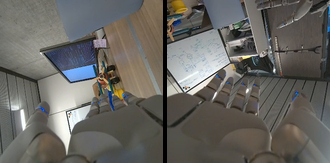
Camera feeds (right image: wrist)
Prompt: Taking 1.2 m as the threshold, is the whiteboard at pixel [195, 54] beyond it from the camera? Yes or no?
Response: Yes.

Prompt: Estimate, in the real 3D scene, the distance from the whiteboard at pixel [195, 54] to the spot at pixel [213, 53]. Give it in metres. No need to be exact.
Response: 0.33 m.

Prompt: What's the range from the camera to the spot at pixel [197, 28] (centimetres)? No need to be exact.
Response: 192 cm.

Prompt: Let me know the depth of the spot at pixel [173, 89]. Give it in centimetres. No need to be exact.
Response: 194 cm.

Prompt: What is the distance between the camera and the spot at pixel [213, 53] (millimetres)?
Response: 2135 mm.

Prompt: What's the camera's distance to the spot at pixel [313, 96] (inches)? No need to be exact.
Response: 68 in.

